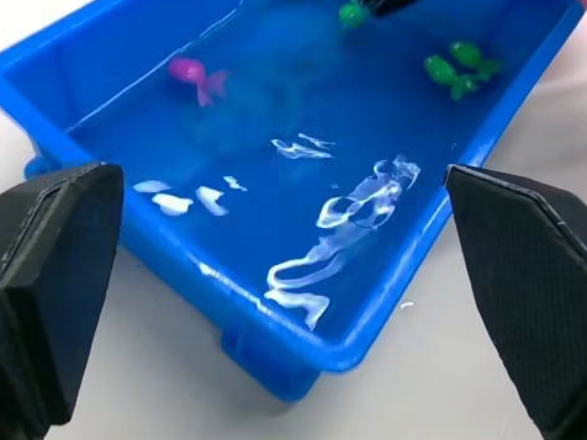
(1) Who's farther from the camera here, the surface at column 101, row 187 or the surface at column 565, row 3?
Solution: the surface at column 565, row 3
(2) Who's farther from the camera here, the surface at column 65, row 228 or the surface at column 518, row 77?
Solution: the surface at column 518, row 77
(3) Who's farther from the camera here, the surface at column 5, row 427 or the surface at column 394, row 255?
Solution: the surface at column 394, row 255
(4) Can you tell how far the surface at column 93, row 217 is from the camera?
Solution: 7.7 cm
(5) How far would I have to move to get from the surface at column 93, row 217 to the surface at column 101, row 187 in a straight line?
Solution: 0.7 cm
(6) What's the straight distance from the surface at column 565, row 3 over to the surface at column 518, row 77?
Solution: 8.6 cm
